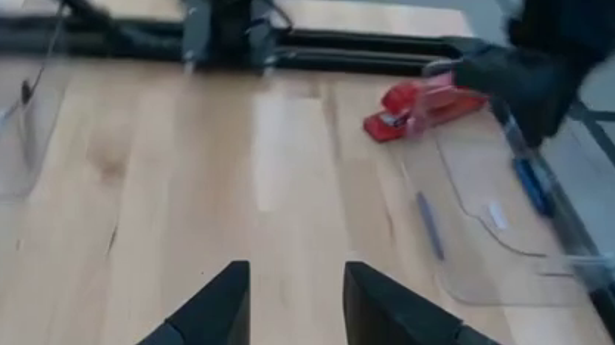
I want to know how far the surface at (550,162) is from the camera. Roughly 621 millimeters.
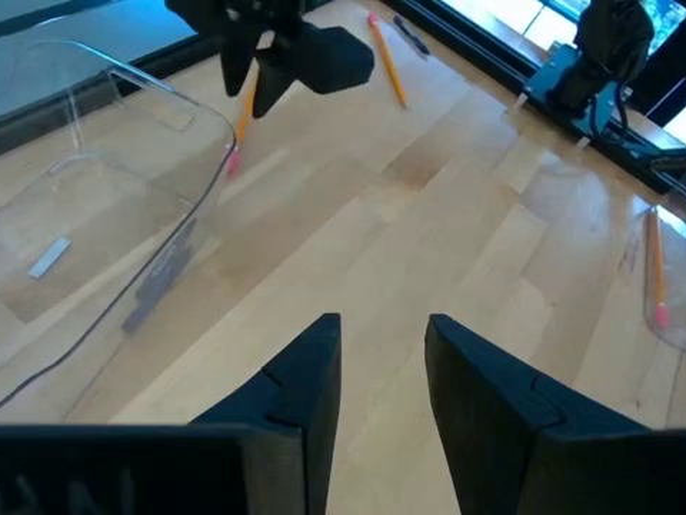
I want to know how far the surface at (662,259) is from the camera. Roughly 568 millimeters.
